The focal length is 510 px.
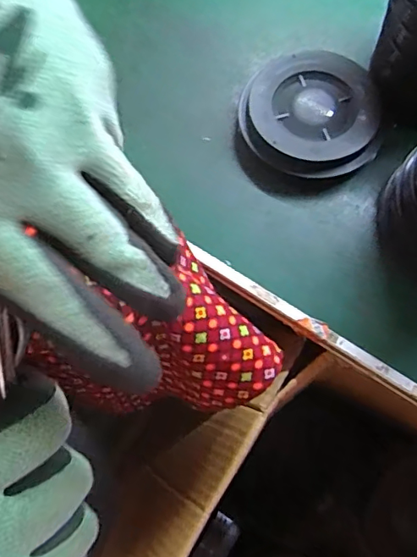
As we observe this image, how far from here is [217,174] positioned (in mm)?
432

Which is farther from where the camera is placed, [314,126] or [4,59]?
[314,126]

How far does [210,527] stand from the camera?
0.49 metres

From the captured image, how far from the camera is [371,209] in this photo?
0.42m

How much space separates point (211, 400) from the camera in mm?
347

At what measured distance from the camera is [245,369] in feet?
1.07

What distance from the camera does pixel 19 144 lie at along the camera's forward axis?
12.5 centimetres

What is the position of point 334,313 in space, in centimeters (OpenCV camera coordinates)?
(9.6, 2.7, 39.0)

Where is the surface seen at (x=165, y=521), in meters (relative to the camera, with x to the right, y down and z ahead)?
(-0.034, 0.190, 0.393)

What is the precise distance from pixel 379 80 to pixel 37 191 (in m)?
0.39

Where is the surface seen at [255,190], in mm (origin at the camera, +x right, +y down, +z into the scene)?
(40, -74, 429)

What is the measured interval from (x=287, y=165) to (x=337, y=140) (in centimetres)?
4.5

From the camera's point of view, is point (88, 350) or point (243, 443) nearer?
point (88, 350)

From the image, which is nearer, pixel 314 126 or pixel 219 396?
pixel 219 396

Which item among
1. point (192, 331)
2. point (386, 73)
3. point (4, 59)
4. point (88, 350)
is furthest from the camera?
point (386, 73)

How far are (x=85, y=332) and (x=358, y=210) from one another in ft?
1.06

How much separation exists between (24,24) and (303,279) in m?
0.30

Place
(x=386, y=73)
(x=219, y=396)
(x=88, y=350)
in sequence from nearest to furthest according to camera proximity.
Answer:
(x=88, y=350) < (x=219, y=396) < (x=386, y=73)

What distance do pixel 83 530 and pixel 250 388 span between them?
15.8cm

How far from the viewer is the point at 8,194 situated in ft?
0.43

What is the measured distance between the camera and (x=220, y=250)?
0.41 m

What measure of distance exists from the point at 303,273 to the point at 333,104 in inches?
5.84

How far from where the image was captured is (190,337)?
0.31 m
